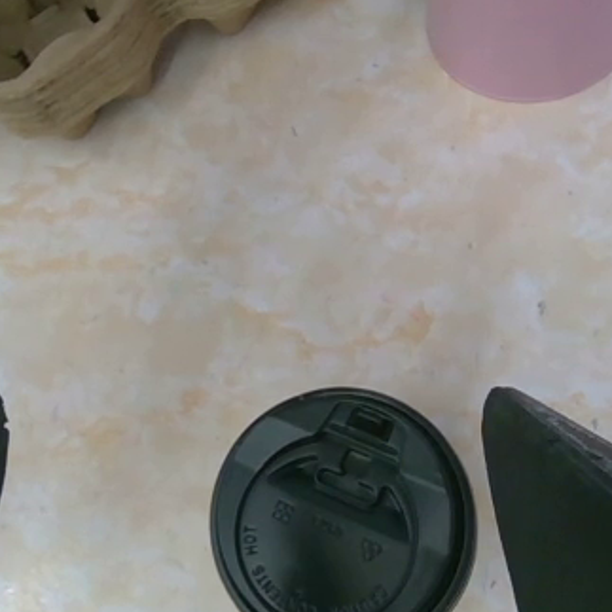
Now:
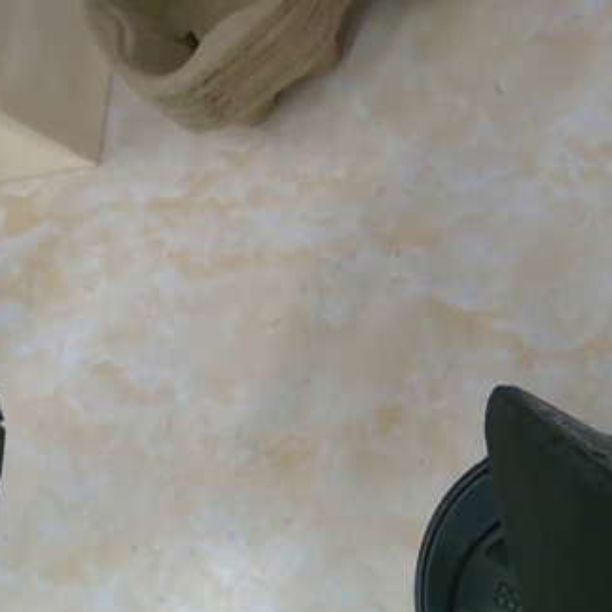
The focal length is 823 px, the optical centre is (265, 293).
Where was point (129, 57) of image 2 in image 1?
out of view
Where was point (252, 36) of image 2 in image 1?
[91, 64]
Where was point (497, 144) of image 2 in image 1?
[291, 176]
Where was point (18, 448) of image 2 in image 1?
out of view
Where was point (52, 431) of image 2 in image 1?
out of view
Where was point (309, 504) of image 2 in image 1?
[118, 477]
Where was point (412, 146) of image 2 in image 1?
[221, 173]
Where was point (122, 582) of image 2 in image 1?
out of view
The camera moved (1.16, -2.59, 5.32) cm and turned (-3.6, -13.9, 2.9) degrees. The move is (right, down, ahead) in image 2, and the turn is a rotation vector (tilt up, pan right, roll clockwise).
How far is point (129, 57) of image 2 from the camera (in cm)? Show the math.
Same point in image 1: out of view, so can't triangulate
Estimated depth ≈ 36.2 cm
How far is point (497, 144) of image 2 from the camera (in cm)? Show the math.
Same point in image 1: (291, 176)
Lens distortion: small
Without the rotation = (291, 176) rotated by (3.6, 13.9, -2.9) degrees = (490, 111)
Parallax in y = 111 − 144 = -33 px
Pixels from centre = 111 − 293 = -182 px
Depth = (focal length × move down − pixels from centre × move ahead) ÷ parallax = (823 × (-2.59) − (-182) × 5.32) ÷ (-33) = (-2131.57 − (-968.24)) ÷ (-33) = -1163.33 ÷ (-33) = 35.3 cm
